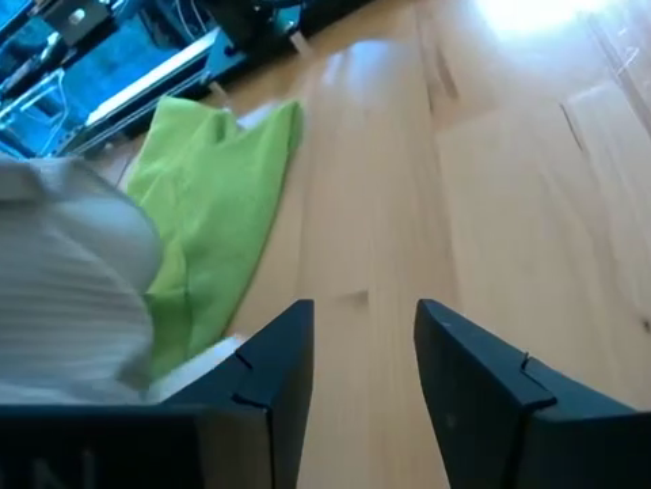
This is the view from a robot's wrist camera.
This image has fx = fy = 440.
Input: Of the spot at pixel (227,302) and the spot at pixel (533,300), which has the smaller depth?
A) the spot at pixel (227,302)
B) the spot at pixel (533,300)
Output: B)
Input: What is the direct line distance between the spot at pixel (160,220) and the spot at pixel (533,300)?
A) 19.5cm
B) 43.3cm
C) 64.5cm
D) 29.1cm
Output: D)
Input: How far off is the spot at pixel (246,196) from whoever took this picture?
A) 69.5cm
B) 32.7cm
Output: B)
Input: So is the spot at pixel (366,224) further from the camera than 50cm, would you say?
A) Yes
B) No
Output: B)
